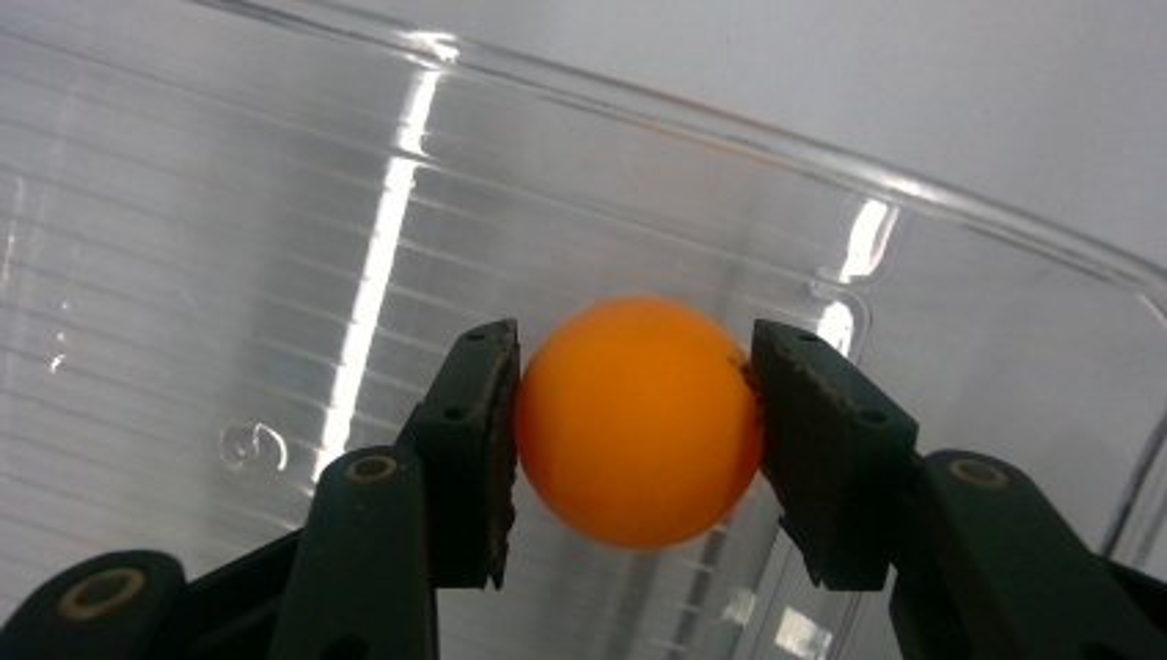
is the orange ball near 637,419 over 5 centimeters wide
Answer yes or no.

no

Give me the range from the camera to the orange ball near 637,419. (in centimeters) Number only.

7.6

